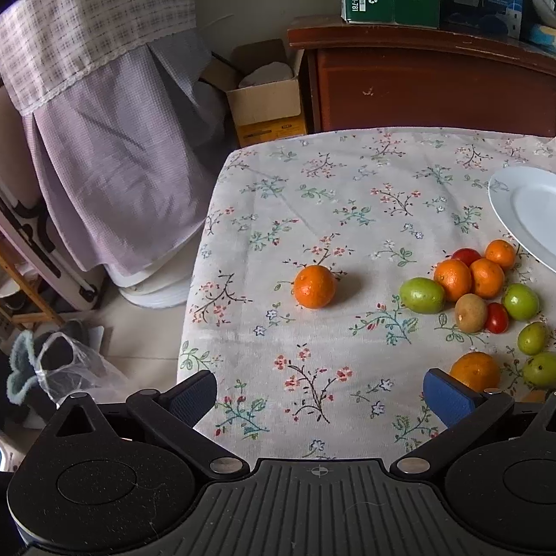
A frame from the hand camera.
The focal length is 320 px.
Query: Is the width of the orange located at 314,288 larger than 0.67 inches?
Result: Yes
Query: To get the orange located at 314,288 onto the plastic bag located at 90,373, is the required image direction down or up?
Result: Down
Query: Seen in the photo, is the floral cloth located at 373,205 positioned left or right of the cardboard box located at 266,113?
Result: Right
Query: In the displayed image, does the cardboard box located at 266,113 lie down or up relative to the floral cloth located at 373,205?
Result: Up
